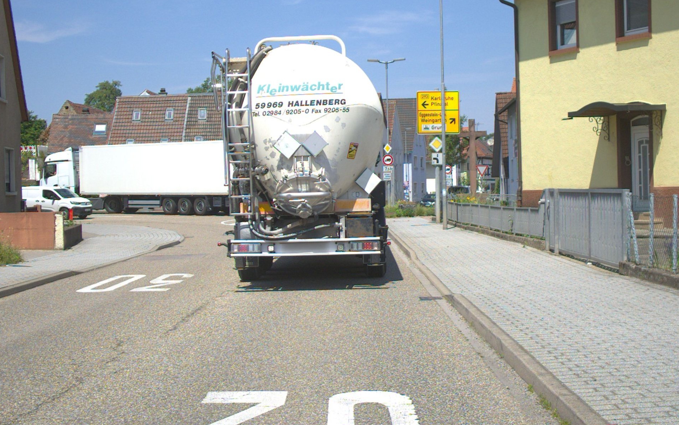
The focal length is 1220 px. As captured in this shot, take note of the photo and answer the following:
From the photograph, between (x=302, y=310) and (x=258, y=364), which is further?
(x=302, y=310)

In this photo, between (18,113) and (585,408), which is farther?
(18,113)

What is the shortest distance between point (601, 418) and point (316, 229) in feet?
35.5

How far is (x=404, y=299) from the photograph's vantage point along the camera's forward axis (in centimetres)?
1704

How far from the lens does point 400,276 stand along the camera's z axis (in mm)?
20951

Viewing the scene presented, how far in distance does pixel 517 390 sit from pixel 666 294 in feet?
20.5

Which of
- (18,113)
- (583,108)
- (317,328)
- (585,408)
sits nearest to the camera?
(585,408)

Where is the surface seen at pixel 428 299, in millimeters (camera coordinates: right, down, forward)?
(1231, 1196, 16840)

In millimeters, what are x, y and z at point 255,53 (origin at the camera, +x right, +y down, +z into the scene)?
(-1257, -2359, 18215)

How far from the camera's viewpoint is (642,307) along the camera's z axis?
1347 centimetres

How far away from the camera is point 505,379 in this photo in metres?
9.77

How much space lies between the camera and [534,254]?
24.3 meters

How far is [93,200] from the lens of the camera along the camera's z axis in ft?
217

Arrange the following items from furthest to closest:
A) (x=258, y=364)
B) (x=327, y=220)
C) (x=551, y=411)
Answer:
1. (x=327, y=220)
2. (x=258, y=364)
3. (x=551, y=411)

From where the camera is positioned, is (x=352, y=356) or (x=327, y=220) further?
(x=327, y=220)

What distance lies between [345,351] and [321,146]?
22.8 ft

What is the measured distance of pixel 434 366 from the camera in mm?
10443

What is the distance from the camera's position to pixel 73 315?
1538cm

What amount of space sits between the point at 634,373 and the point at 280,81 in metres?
9.97

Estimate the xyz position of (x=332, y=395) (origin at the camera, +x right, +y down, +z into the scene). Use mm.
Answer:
(-50, 1352, 9090)

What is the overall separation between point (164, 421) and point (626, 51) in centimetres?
2425

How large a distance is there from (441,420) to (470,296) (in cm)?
797

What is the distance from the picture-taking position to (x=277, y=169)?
59.0 feet
